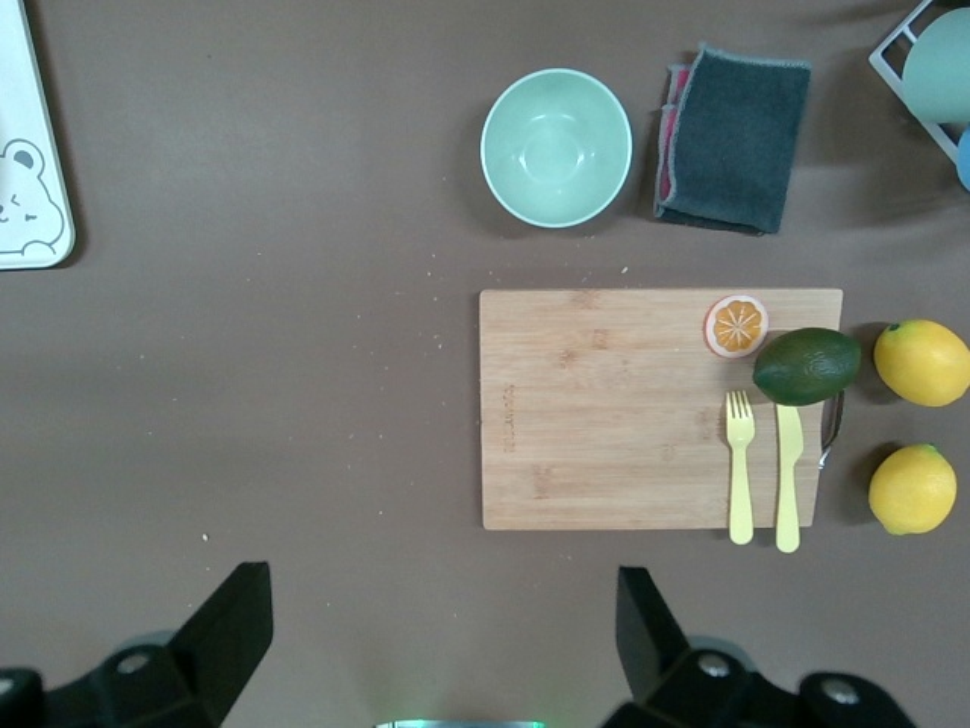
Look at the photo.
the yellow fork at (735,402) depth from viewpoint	54.5cm.
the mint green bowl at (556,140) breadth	12.0cm.
